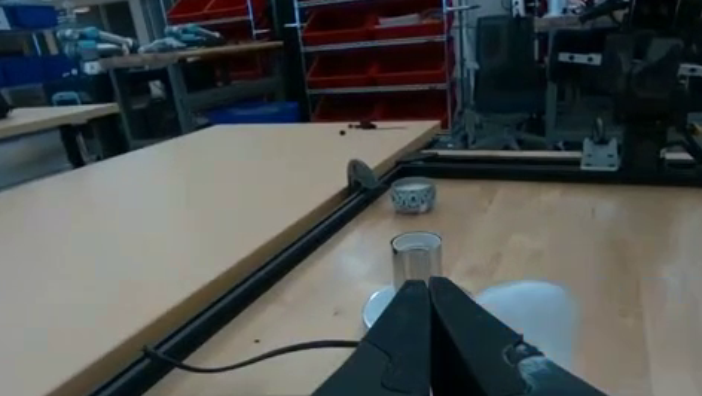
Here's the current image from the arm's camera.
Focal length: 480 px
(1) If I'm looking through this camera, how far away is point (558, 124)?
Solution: about 311.5 cm
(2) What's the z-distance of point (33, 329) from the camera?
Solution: about 47.8 cm
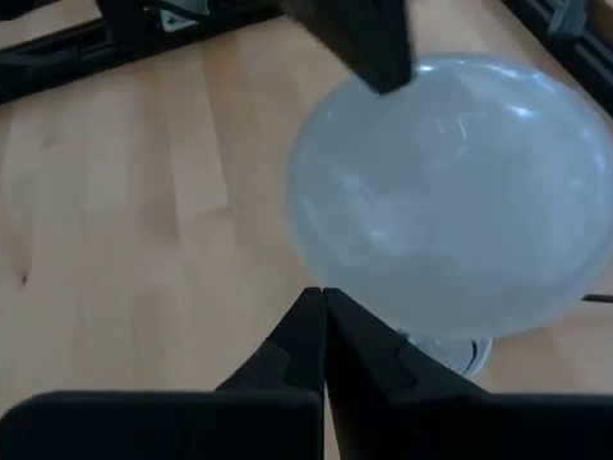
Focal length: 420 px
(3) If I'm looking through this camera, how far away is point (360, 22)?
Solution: about 11.9 cm
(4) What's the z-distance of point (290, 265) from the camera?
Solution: about 29.6 cm
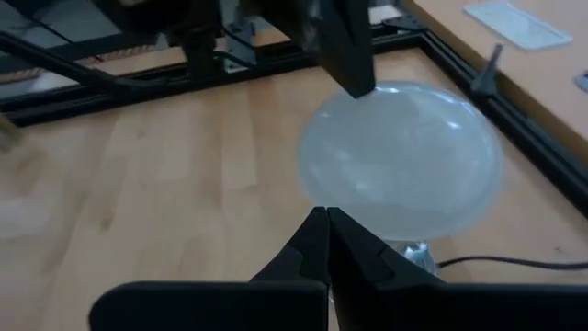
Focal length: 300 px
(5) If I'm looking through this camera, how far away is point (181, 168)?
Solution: about 38.3 cm
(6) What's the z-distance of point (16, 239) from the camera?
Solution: about 33.7 cm
